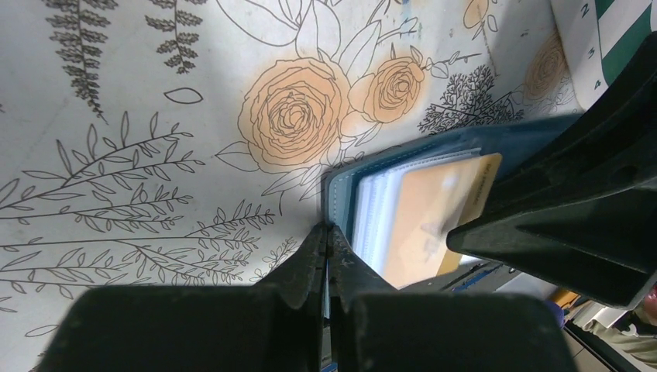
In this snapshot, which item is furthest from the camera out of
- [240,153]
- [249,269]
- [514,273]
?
[514,273]

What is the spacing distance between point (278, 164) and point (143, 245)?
51 mm

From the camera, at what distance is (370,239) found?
0.155 metres

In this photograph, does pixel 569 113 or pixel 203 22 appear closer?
pixel 203 22

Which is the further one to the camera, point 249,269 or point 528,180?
point 528,180

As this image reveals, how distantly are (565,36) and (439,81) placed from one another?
8.1cm

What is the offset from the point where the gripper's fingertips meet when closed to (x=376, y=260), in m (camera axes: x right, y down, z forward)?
(0.025, 0.017, 0.016)

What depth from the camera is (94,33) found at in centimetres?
7.1

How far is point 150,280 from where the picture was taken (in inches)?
4.61

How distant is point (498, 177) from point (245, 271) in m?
0.135

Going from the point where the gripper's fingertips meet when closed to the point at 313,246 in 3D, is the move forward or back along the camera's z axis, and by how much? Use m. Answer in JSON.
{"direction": "back", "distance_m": 0.036}

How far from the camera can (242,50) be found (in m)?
0.089

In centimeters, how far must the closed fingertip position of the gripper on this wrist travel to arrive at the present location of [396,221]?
3.4

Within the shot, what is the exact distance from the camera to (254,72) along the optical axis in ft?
0.310

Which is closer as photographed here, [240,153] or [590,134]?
[240,153]

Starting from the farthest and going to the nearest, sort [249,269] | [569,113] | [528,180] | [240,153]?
[569,113] > [528,180] > [249,269] > [240,153]

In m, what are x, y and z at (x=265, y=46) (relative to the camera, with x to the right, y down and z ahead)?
(-0.018, -0.040, 0.092)

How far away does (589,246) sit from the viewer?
140 mm

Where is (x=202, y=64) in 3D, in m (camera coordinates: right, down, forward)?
(-0.033, -0.032, 0.086)

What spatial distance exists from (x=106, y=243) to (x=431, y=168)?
124 millimetres

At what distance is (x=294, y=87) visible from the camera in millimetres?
104

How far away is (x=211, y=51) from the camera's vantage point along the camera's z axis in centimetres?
8.5

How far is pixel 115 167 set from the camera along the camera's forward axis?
89 mm

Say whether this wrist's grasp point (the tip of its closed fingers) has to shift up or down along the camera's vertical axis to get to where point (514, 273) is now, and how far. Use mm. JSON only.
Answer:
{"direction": "down", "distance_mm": 74}

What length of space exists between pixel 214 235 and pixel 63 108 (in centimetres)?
6.0

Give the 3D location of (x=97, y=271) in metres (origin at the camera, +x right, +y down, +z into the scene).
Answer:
(-0.074, 0.026, 0.104)

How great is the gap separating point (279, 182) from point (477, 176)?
0.098 m
